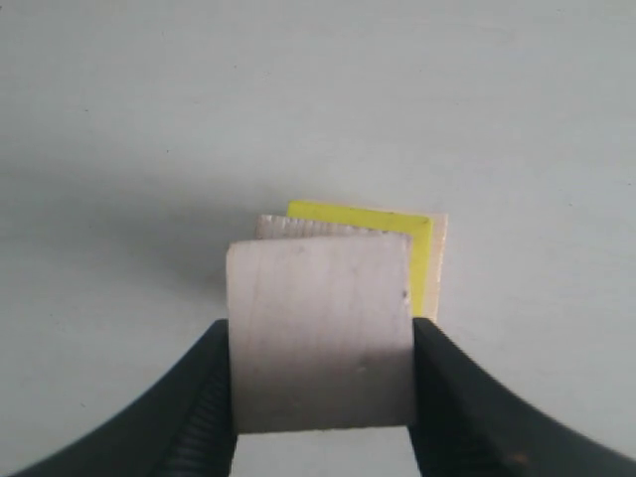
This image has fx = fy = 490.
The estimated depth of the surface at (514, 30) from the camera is 33.2 centimetres.
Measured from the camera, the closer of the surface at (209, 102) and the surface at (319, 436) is the surface at (319, 436).
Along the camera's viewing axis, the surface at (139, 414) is 7.6 centimetres out.
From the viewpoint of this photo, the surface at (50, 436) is 37.0 centimetres away.
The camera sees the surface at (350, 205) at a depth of 34.2 centimetres.
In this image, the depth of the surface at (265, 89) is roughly 36.0 centimetres.
